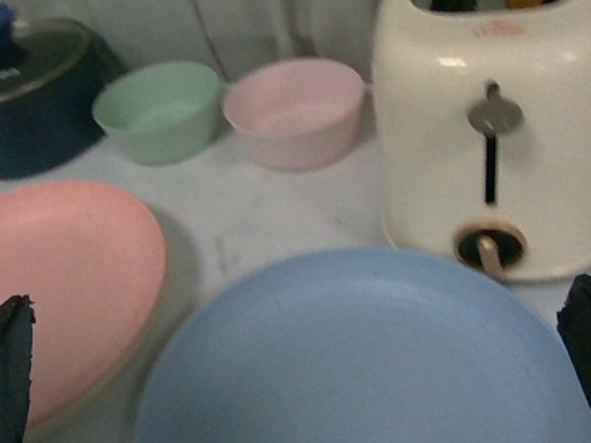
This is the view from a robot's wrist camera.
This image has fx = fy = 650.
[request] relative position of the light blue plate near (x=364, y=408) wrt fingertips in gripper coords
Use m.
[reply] Right: 0.068 m, then down: 0.216 m, then forward: 0.151 m
